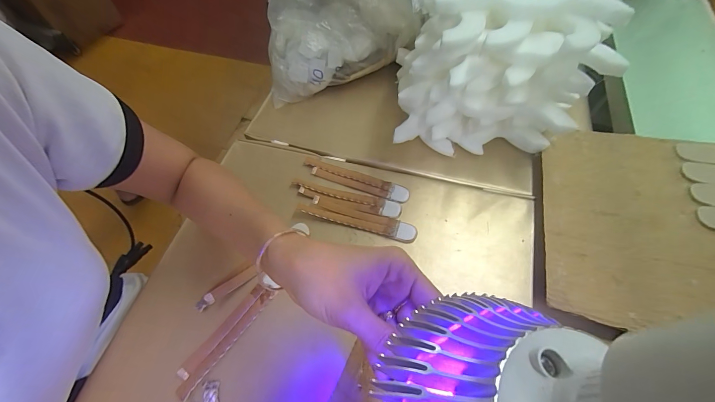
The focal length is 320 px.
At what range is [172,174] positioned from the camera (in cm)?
32.2

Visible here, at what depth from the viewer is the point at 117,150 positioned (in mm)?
256

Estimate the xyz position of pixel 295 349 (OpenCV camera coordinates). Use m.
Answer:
(-0.068, 0.163, 0.347)

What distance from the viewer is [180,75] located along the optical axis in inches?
64.42

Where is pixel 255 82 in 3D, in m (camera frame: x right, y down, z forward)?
(-0.507, -0.584, 1.564)

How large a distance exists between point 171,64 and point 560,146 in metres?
1.837

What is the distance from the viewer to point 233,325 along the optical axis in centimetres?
34.5

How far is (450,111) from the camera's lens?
41.9cm

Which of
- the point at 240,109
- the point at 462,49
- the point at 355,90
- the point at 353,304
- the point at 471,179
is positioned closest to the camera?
the point at 353,304

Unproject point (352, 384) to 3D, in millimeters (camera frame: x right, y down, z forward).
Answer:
(-5, 180, 309)

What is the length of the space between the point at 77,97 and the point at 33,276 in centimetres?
12.5

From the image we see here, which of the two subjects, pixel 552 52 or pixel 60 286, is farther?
pixel 552 52

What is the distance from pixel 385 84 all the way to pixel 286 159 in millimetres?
216

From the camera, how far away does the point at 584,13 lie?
0.356 m

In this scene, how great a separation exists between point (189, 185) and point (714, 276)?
547 millimetres

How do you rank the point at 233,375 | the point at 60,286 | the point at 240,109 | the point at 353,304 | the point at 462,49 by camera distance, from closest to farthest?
the point at 353,304
the point at 60,286
the point at 233,375
the point at 462,49
the point at 240,109

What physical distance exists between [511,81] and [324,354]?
37.3cm

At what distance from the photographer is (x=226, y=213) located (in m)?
0.288

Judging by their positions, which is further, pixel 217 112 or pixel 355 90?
pixel 217 112

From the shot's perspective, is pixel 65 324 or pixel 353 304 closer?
pixel 353 304

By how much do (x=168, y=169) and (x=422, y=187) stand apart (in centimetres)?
30.4

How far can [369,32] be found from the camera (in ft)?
1.596

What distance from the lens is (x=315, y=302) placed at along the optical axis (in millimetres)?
201
